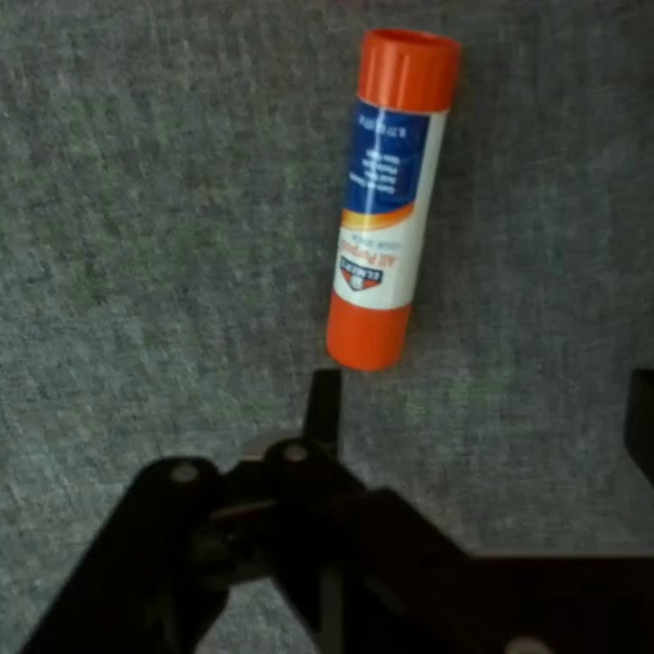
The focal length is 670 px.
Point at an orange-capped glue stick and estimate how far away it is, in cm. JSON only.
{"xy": [407, 80], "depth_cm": 17.4}
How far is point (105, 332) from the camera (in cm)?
22.9
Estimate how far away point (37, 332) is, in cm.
22.6
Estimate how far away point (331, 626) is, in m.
0.103
